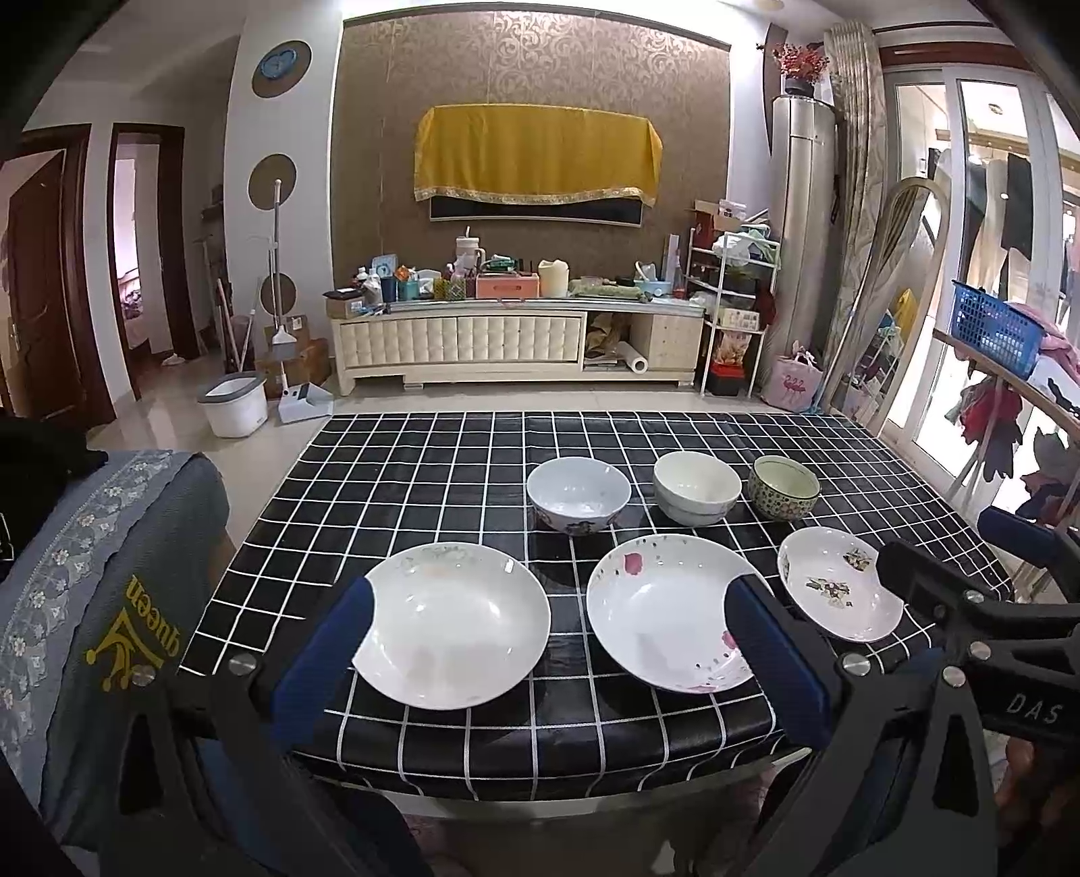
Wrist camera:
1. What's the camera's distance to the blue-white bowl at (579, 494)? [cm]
48.7 cm
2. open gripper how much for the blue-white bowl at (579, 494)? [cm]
11.3 cm
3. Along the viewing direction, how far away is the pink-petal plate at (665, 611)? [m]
0.357 m
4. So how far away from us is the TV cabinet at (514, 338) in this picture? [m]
1.738 m
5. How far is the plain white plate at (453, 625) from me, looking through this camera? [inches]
12.8 in
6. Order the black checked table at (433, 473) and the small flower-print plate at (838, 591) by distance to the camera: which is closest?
the small flower-print plate
